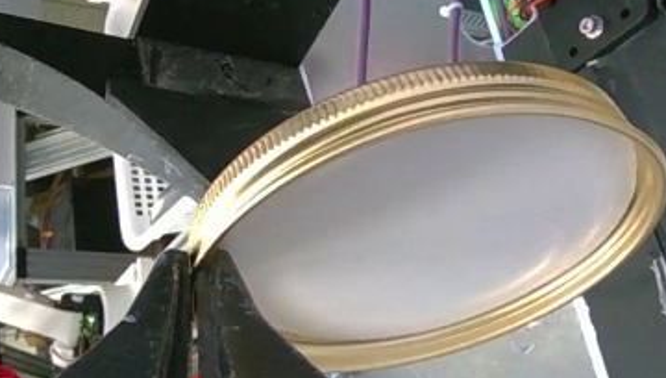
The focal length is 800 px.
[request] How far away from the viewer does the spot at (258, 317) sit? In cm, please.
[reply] 10.1 cm
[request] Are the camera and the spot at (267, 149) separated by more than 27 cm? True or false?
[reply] false
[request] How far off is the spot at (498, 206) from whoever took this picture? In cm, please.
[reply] 14.1 cm
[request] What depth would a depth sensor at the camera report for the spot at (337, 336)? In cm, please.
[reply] 16.7 cm
